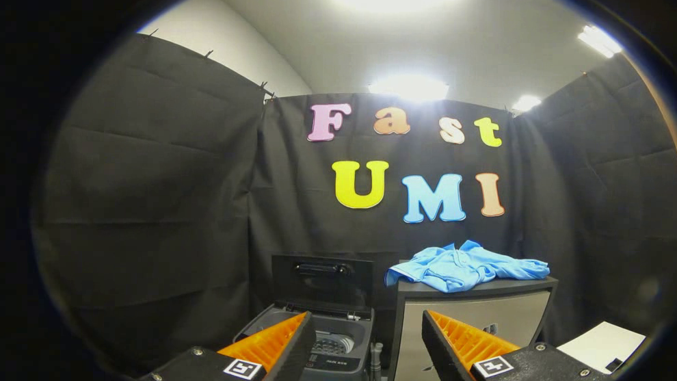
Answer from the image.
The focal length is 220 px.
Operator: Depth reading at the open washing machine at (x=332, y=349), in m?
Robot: 0.47
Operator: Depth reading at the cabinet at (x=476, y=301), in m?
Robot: 0.32
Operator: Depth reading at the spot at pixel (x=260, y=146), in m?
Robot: 1.32
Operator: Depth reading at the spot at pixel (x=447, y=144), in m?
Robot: 1.28
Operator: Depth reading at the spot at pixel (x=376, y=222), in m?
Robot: 1.21
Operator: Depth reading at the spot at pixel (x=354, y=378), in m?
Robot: 0.28
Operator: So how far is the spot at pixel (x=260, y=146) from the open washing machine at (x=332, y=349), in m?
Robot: 1.26
